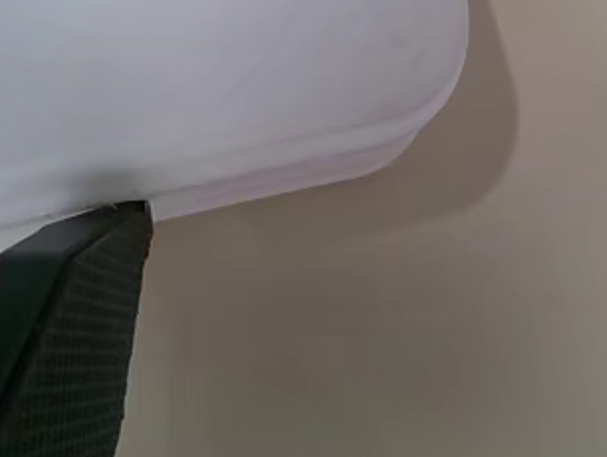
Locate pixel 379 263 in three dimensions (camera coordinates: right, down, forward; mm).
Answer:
(11, 5, 112)

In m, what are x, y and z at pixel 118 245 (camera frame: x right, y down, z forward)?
(-0.020, 0.002, 0.086)

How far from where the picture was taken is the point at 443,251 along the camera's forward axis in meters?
0.114

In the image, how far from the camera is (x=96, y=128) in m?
0.087

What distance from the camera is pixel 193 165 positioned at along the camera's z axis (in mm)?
93

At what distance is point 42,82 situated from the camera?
87mm

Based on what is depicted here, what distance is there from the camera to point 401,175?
117mm

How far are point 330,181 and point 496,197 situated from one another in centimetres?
2.6

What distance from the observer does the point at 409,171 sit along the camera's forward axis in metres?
0.117

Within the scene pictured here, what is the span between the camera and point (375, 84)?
9.1 centimetres

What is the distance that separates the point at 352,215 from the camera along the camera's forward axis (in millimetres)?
114

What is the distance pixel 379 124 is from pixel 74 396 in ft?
0.146

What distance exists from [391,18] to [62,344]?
0.171 feet

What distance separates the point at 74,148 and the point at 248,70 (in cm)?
2.2

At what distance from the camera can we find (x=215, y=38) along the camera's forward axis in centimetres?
9.1

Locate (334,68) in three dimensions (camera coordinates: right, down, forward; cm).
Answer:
(0.4, -1.9, 9.2)
